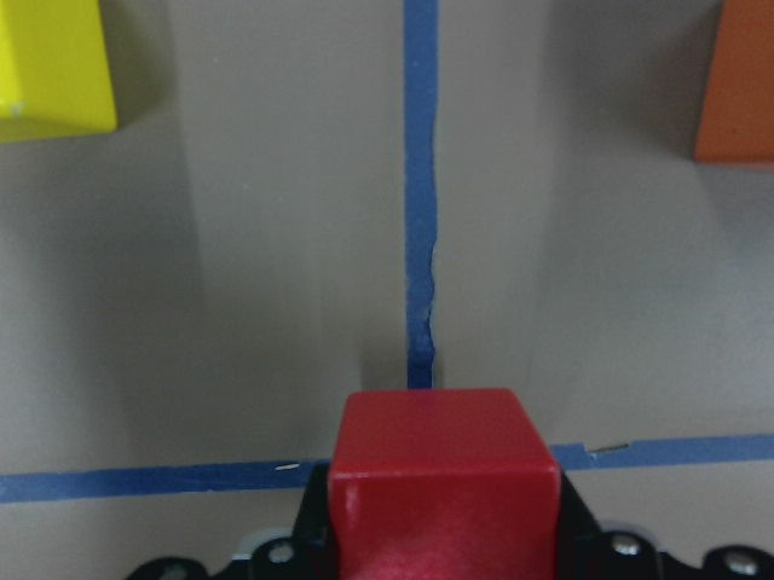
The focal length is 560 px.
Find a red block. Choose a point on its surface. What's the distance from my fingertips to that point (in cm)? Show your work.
Where the fingertips would meet: pixel (433, 493), depth ≈ 16.0 cm
Red block: pixel (444, 480), depth ≈ 11.8 cm
Forward = object depth − fingertip depth = 11.8 − 16.0 = -4.2 cm
Right of the fingertips ≈ -0.1 cm
Down from the fingertips ≈ -1.8 cm
Straight-line distance = √(forward² + right² + down²) = √((-4.2)² + (-0.1)² + (-1.8)²) = 4.6 cm
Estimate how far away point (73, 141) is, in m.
0.161
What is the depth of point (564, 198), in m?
0.171
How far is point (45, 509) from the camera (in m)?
0.184
